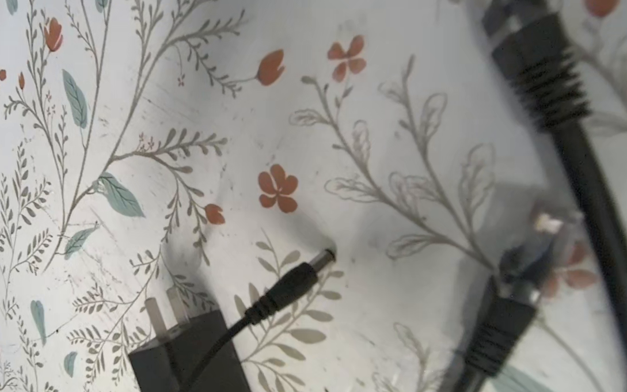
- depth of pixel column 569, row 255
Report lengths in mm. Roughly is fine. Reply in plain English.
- Looks like 110 mm.
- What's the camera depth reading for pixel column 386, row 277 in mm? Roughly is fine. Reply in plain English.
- I'd say 131 mm.
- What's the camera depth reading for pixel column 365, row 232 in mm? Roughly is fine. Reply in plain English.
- Depth: 132 mm.
